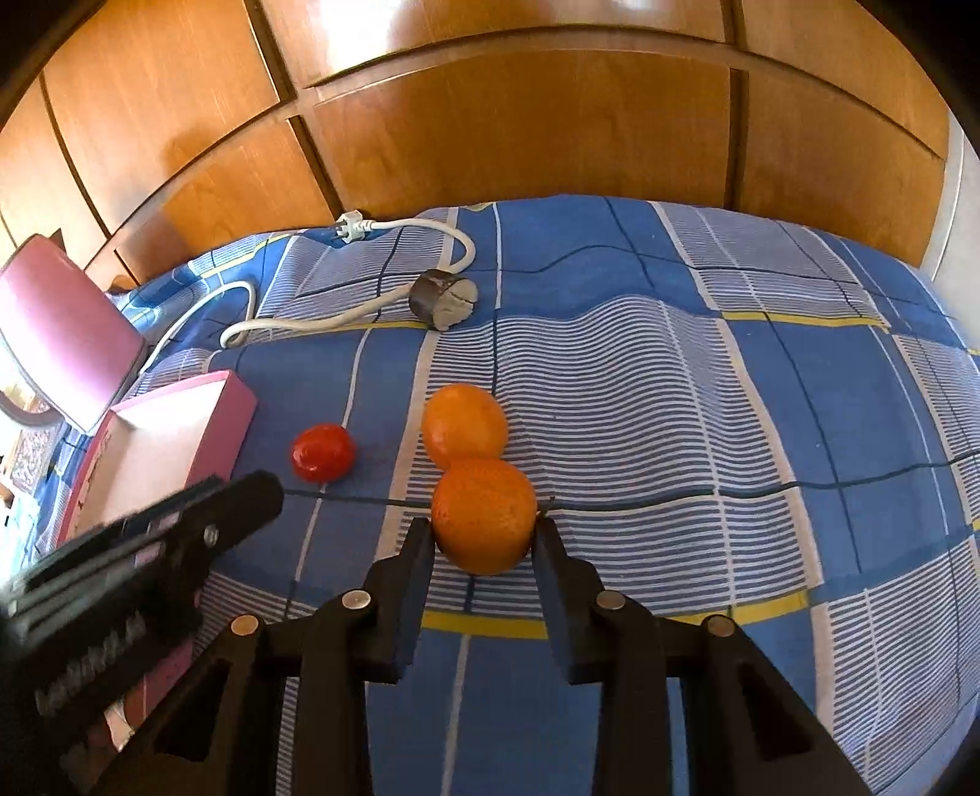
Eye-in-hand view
Find the true width of the orange at 484,504. Use centimetres. No need to be exact. -> 3cm
